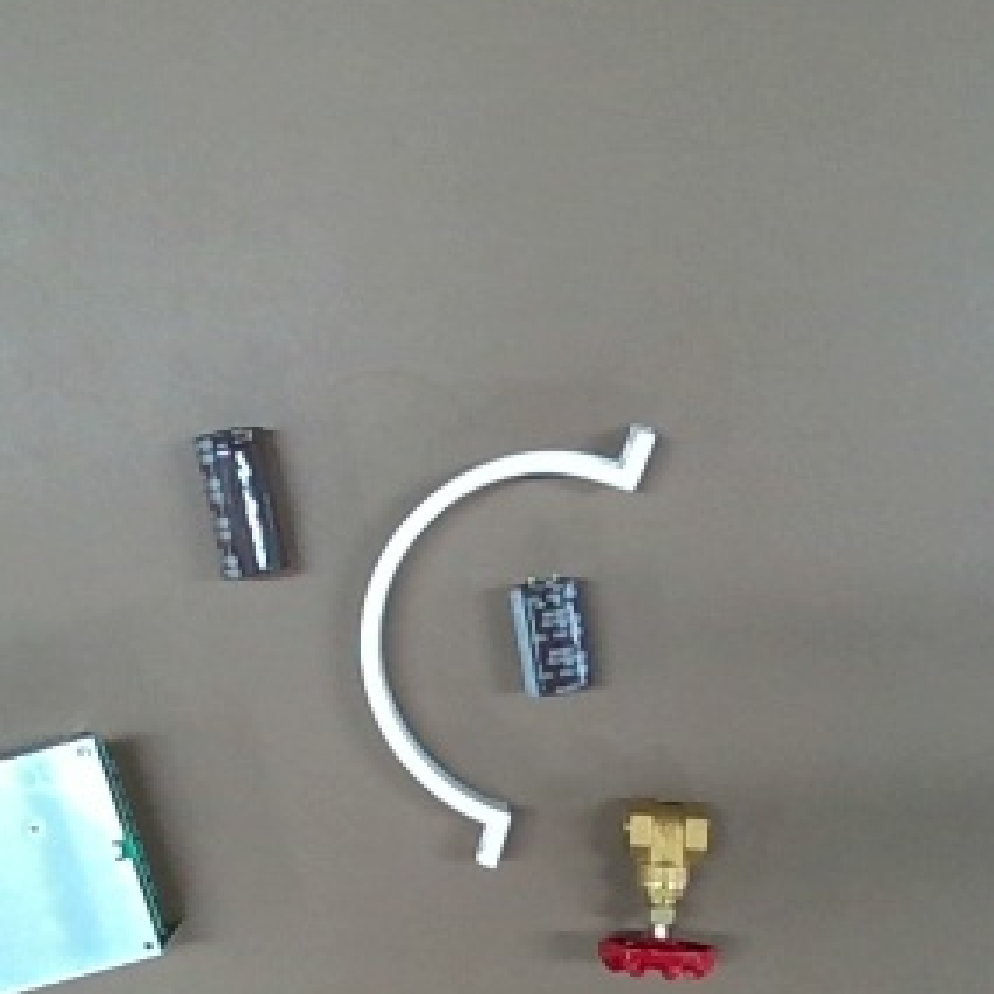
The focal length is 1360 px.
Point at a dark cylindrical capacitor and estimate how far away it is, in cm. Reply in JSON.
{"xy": [239, 453], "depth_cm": 56.5}
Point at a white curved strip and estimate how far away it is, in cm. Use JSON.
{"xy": [540, 463], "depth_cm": 56.6}
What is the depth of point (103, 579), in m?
0.593
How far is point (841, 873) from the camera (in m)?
0.612
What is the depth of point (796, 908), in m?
0.614
